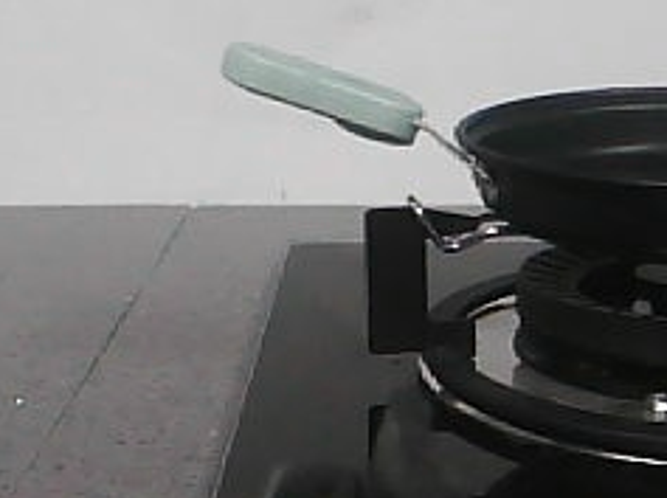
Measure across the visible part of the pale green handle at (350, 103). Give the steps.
Actual size ≈ 6.4 cm
Endpoints: (223, 57), (427, 131)
Apparent size = √((427 - 223)² + (131 - 57)²) = 217 px
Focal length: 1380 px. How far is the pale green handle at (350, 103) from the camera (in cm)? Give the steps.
Depth = focal length · actual size / apparent size = 1380 · 6.4 / 217 = 40.7 cm
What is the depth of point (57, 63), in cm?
71.7
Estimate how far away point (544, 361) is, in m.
0.444
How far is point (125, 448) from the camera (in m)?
0.427
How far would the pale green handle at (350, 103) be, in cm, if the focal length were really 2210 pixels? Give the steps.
Depth = focal length · actual size / apparent size = 2210 · 6.4 / 217 = 65.2 cm
